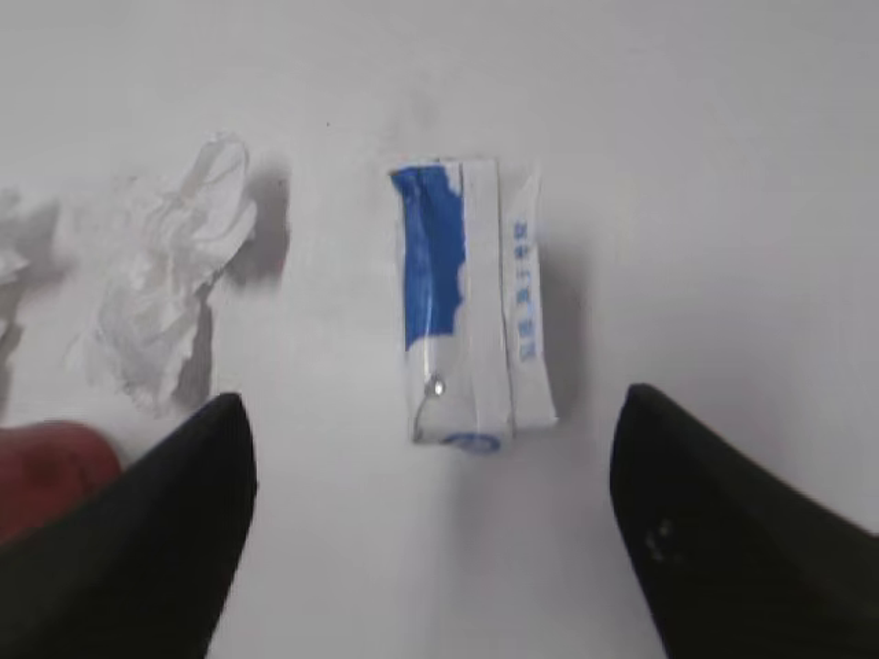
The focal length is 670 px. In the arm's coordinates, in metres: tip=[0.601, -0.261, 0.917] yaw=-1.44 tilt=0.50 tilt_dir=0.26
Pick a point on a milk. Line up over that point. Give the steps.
Milk: pixel (470, 316)
Where the gripper would land: (442, 427)
Offset right in the image ≈ 0.006 m
Offset up in the image ≈ 0.024 m
Image right, in the arm's axes = (cos(yaw), sin(yaw)) = (cos(-1.44), sin(-1.44)) = (0.130, -0.991)
Image up, in the arm's axes = (-sin(yaw), cos(yaw)) = (0.991, 0.130)
Move = offset right × image right + offset up × image up = 0.006 × (0.130, -0.991) + 0.024 × (0.991, 0.130) = (0.025, -0.003) m
Goal = tip + move = (0.601, -0.261) + (0.025, -0.003) = (0.626, -0.264) m
Distance to move = √(0.025² + (-0.003)²) = 0.025 m
Lined up to begin with (within 0.02 m)? 0.025 ≥ 0.02, so no
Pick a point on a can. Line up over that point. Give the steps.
Can: pixel (41, 474)
Where the gripper would land: (442, 427)
Offset right in the image ≈ -0.126 m
Offset up in the image ≈ -0.021 m
Image right, in the arm's axes = (cos(yaw), sin(yaw)) = (cos(-1.44), sin(-1.44)) = (0.130, -0.991)
Image up, in the arm's axes = (-sin(yaw), cos(yaw)) = (0.991, 0.130)
Move = offset right × image right + offset up × image up = -0.126 × (0.130, -0.991) + (-0.021) × (0.991, 0.130) = (-0.037, 0.122) m
Goal = tip + move = (0.601, -0.261) + (-0.037, 0.122) = (0.564, -0.139) m
Distance to move = √((-0.037)² + 0.122²) = 0.127 m
Lined up to begin with (within 0.02 m)? 0.127 ≥ 0.02, so no
